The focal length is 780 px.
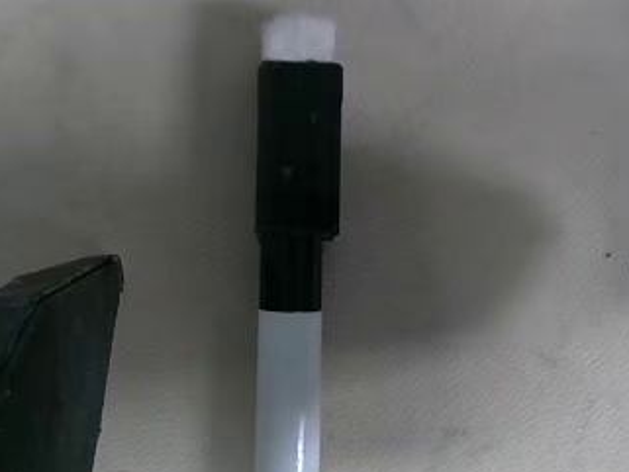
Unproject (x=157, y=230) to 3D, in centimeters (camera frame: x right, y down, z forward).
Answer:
(-2.2, -0.1, 11.0)

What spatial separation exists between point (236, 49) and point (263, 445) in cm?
5.6

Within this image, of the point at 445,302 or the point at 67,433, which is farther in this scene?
the point at 445,302

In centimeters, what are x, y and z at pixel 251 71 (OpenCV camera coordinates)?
(-0.9, -2.4, 11.2)

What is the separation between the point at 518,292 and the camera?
11.6cm

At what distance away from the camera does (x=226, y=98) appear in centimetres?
11.2

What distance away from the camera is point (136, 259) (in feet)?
0.361

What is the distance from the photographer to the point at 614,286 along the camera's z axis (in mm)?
118

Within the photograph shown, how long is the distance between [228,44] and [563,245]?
0.192ft

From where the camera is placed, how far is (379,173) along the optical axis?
0.114 metres

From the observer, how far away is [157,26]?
0.364 feet

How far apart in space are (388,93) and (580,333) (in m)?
0.046

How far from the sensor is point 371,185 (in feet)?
0.374

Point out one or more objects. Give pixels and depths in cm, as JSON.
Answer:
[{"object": "black cap", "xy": [296, 304], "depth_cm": 10.5}]

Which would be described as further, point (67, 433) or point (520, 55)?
point (520, 55)

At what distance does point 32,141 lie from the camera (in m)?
0.109

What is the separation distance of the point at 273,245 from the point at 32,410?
0.041 m
